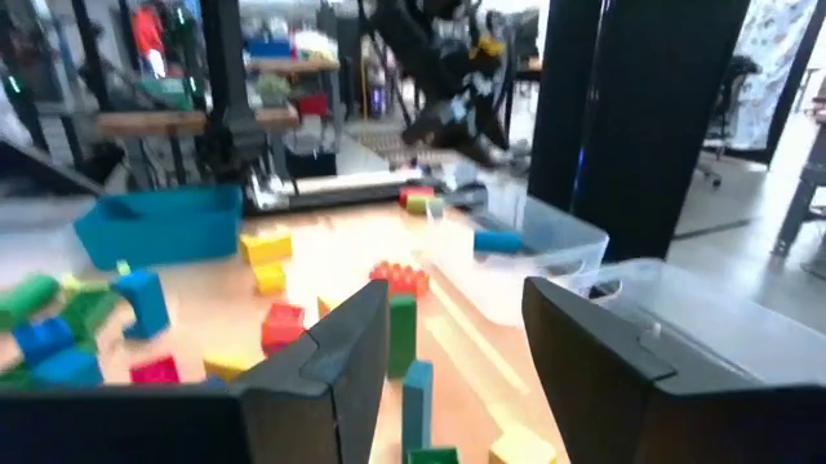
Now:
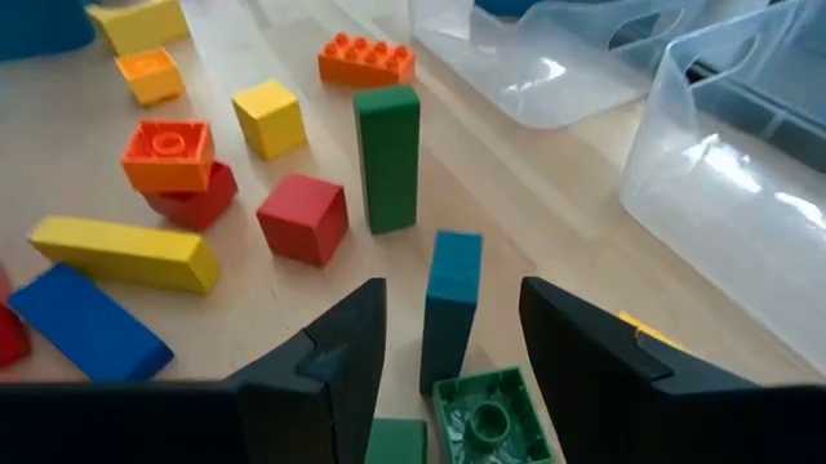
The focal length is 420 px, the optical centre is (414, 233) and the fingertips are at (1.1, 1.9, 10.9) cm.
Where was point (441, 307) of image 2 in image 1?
[410, 391]
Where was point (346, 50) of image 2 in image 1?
[387, 271]
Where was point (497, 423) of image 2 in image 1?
out of view
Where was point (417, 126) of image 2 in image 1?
[415, 314]
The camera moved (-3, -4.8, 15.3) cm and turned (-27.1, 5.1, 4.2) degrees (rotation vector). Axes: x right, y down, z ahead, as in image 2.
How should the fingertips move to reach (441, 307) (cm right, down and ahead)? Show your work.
Same point in image 1: (410, 391)
Lens distortion: small
Without the rotation = (410, 391) rotated by (27.1, -5.1, -4.2) degrees = (377, 187)
Shift in y = 187 - 307 = -120 px
Pixels from centre = 187 - 233 = -46 px
Depth = (focal length * move down - pixels from centre * move ahead) / shift = (420 * (-4.8) - (-46) * 15.3) / (-120) = (-2016 - (-703.8)) / (-120) = -1312.2 / (-120) = 10.9 cm
Right of the camera = (x - centre x) * depth / focal length = (441 - 414) * 10.9 / 420 = 0.7 cm
Down from the camera = (y - centre y) * depth / focal length = (307 - 233) * 10.9 / 420 = 1.9 cm
Offset = (right, down, depth) - fingertips = (0.7, 1.9, 10.9) - (1.1, 1.9, 10.9) = (-0.4, 0.0, 0.0) cm
Between the fingers? yes
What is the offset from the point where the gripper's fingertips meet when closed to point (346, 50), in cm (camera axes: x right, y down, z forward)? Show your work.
Same point in image 1: (387, 271)
Lens distortion: small
Without the rotation = (387, 271) rotated by (27.1, -5.1, -4.2) degrees = (340, 67)
Shift in y = 67 - 50 = 17 px
Pixels from centre = 67 - 233 = -166 px
Depth = (focal length * move down - pixels from centre * move ahead) / shift = (420 * (-4.8) - (-166) * 15.3) / 17 = (-2016 - (-2539.8)) / 17 = 523.8 / 17 = 30.8 cm
Right of the camera = (x - centre x) * depth / focal length = (346 - 414) * 30.8 / 420 = -5.0 cm
Down from the camera = (y - centre y) * depth / focal length = (50 - 233) * 30.8 / 420 = -13.4 cm
Offset = (right, down, depth) - fingertips = (-5.0, -13.4, 30.8) - (1.1, 1.9, 10.9) = (-6.1, -15.3, 19.9) cm
Between the fingers? no
